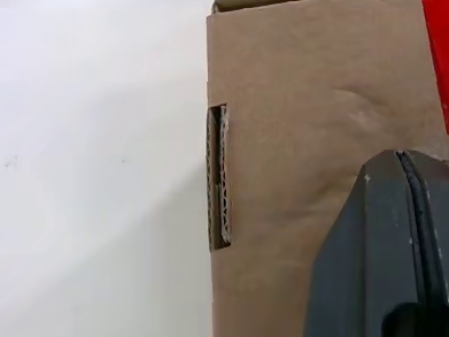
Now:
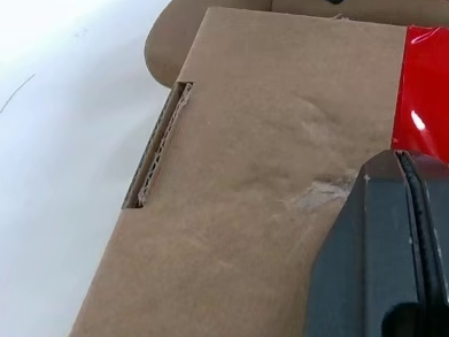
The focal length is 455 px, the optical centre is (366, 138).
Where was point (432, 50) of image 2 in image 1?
moved
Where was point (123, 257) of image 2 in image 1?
moved
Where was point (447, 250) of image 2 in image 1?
on the gripper
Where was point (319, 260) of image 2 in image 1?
on the gripper
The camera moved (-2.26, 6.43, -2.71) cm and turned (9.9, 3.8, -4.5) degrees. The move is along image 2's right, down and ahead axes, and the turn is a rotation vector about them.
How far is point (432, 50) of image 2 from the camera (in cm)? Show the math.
Match in image 1: it moved, so can't triangulate
Estimated depth ~ 12.4 cm
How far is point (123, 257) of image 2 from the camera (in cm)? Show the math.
Match in image 1: it moved, so can't triangulate
Estimated depth ~ 9.1 cm
